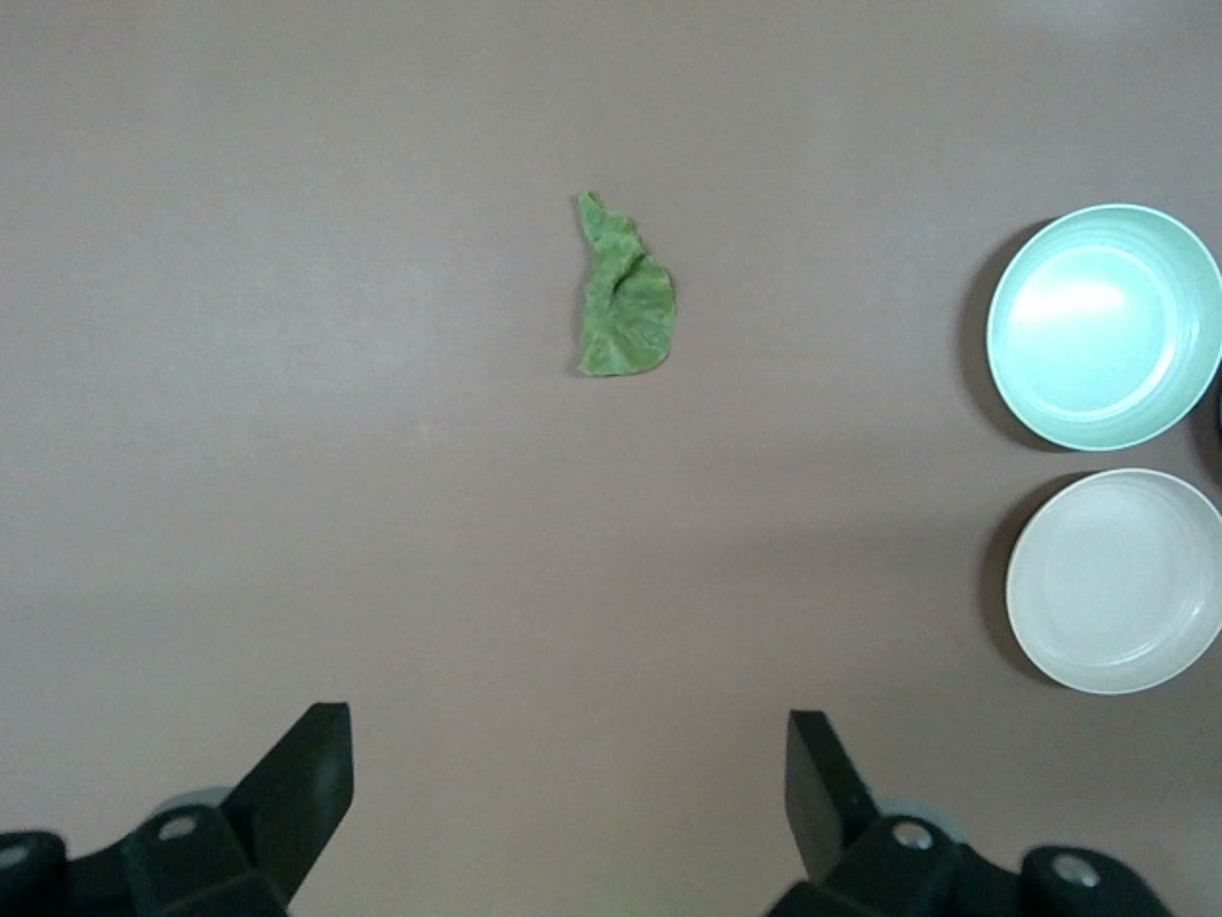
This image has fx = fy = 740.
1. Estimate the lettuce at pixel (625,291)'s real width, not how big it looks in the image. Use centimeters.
7.1 cm.
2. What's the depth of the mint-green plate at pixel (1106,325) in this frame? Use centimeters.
61.4 cm.
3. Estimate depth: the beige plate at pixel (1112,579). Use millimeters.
645 mm.
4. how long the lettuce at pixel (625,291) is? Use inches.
5.0 in.
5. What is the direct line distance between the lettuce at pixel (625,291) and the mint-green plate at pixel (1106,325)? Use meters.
0.404 m.
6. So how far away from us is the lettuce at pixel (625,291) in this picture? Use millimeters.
604 mm.
